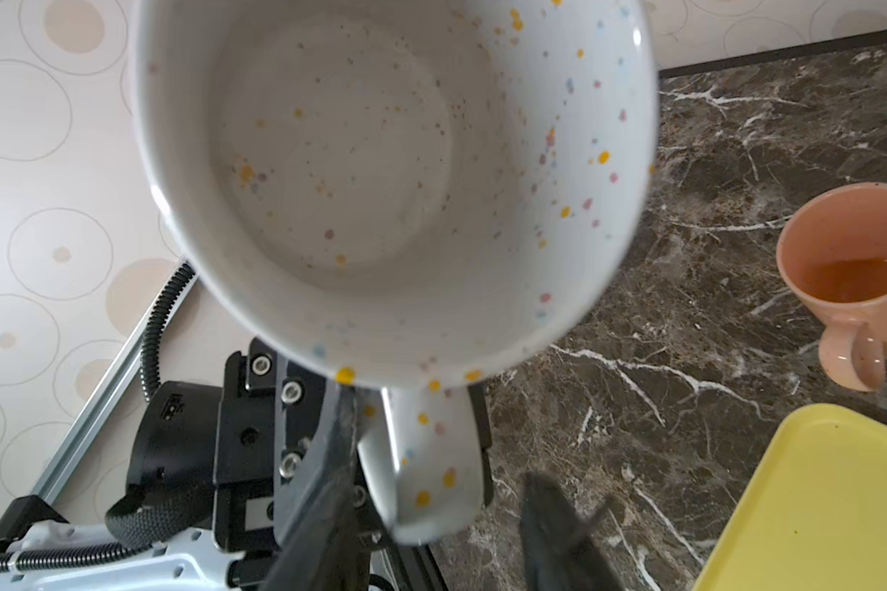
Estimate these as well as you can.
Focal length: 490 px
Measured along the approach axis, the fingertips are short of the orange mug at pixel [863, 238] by 10.2 inches.
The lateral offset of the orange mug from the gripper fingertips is 12.7 inches to the right.
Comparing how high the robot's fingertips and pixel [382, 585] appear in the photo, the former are higher.
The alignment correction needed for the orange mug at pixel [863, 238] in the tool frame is 12.7 inches to the right and 3.4 inches down.
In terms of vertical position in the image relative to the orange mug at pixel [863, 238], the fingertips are further down.
